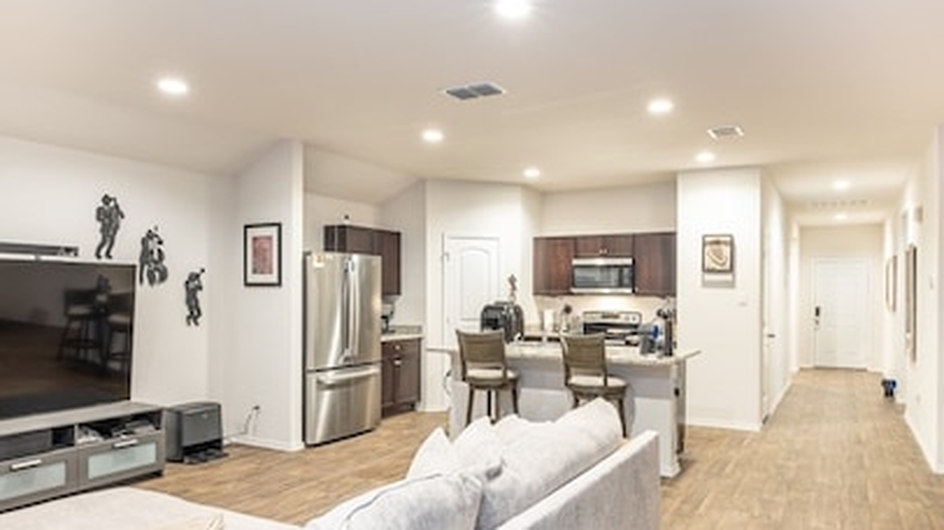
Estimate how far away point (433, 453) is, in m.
1.903
